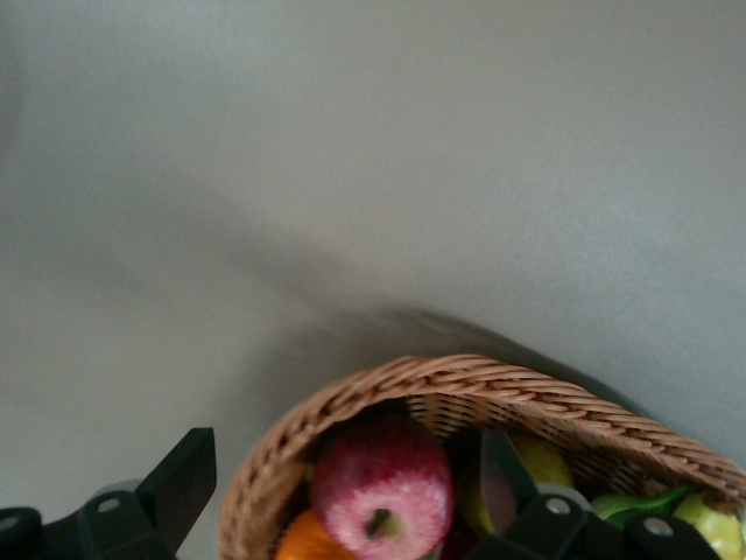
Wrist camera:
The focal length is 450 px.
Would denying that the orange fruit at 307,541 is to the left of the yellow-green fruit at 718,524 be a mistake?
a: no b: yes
b: yes
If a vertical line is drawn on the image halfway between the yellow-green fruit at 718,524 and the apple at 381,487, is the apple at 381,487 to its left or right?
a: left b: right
a: left
